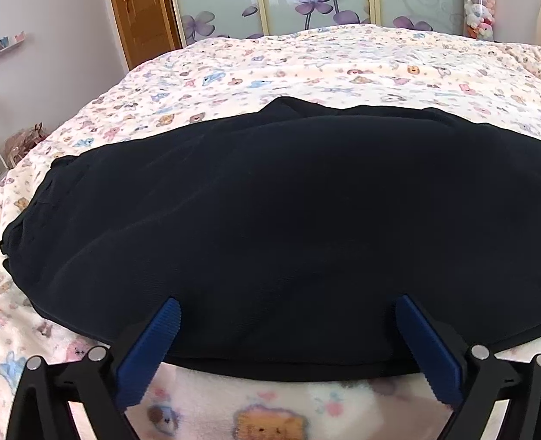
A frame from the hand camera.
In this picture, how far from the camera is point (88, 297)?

About 0.120 m

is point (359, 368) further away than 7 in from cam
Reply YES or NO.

NO

